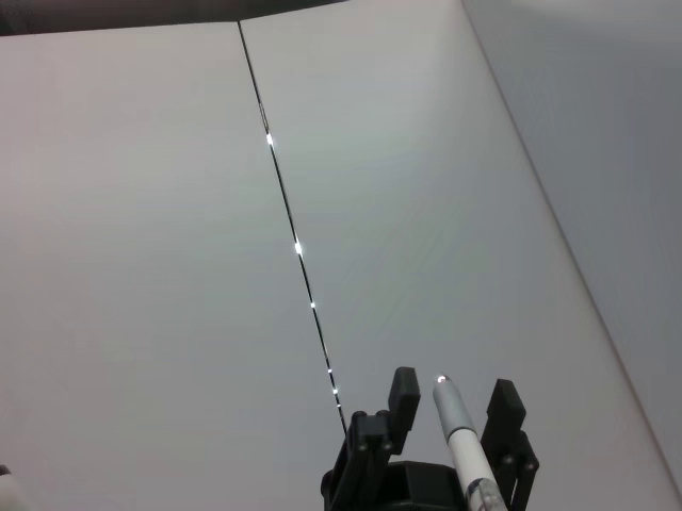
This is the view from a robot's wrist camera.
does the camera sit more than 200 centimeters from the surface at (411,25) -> No.
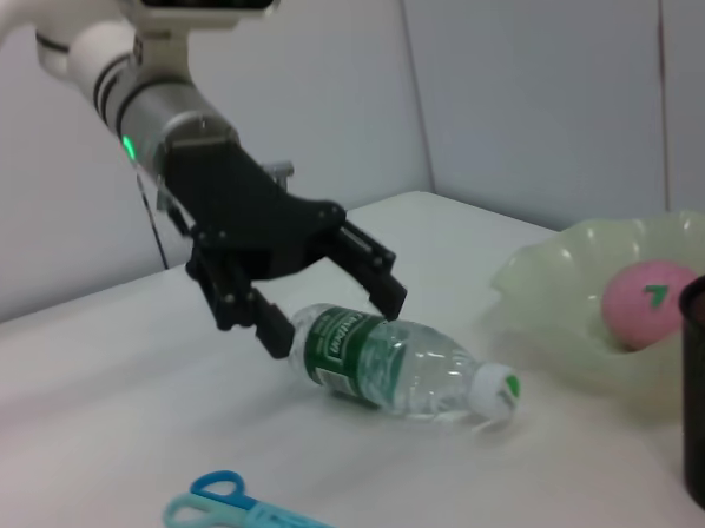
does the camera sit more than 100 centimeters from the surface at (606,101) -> No.
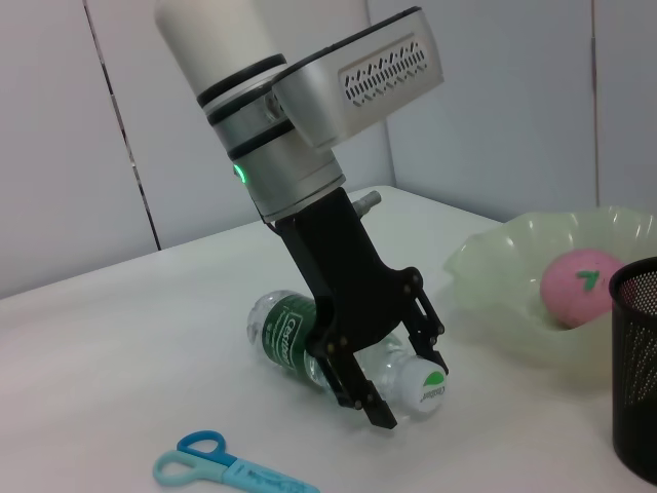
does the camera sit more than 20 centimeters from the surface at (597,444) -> Yes.
